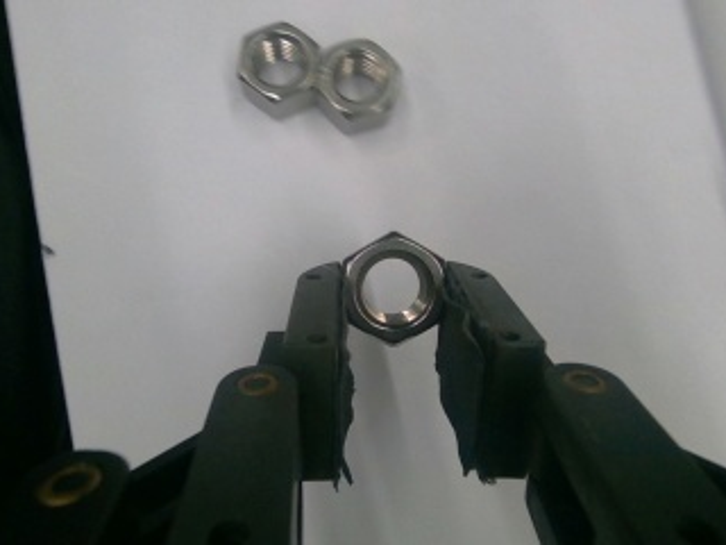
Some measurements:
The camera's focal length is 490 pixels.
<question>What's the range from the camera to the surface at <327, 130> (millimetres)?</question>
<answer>That's 140 mm.</answer>
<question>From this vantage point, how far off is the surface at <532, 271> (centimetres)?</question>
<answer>About 14.0 cm.</answer>
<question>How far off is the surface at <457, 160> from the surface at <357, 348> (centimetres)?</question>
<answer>Estimated: 6.0 cm.</answer>
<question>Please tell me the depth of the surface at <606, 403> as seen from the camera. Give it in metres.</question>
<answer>Its depth is about 0.064 m.</answer>
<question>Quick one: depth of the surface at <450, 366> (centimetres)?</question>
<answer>It's 9.1 cm away.</answer>
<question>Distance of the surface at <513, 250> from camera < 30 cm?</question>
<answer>yep</answer>
